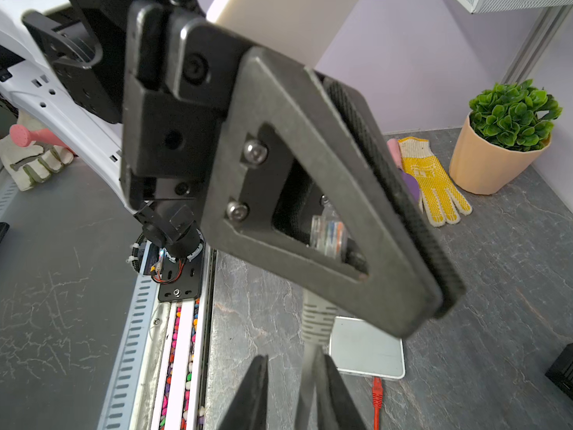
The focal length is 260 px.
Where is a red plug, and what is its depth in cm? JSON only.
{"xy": [378, 382], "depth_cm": 36.3}
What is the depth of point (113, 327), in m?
0.428
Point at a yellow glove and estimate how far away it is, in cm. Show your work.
Position in the image: (443, 197)
Edge pixels: (401, 139), (456, 222)
Span in pixels = √((456 − 401)² + (222 − 139)²) = 100 px
Physical span ≈ 22.7 cm
Distance = focal length × physical span ÷ span in pixels = 260 × 22.7 ÷ 100 = 59.0 cm
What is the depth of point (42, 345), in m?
0.417
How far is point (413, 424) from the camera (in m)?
0.343
